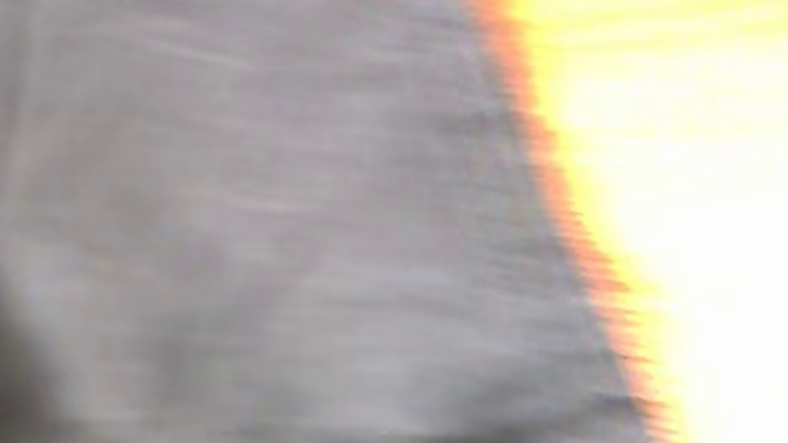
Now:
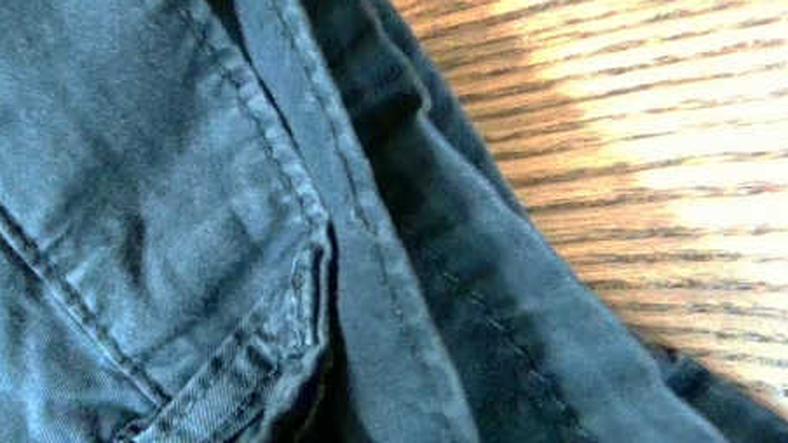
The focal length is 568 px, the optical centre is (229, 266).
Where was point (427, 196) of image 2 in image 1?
moved
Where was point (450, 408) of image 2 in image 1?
out of view
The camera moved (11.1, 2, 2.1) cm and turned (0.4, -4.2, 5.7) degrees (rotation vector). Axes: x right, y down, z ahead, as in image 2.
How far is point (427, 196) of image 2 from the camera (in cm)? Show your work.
In image 1: it moved, so can't triangulate
Depth ≈ 7.2 cm
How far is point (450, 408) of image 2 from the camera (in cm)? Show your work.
In image 1: out of view, so can't triangulate
Depth ≈ 7.2 cm
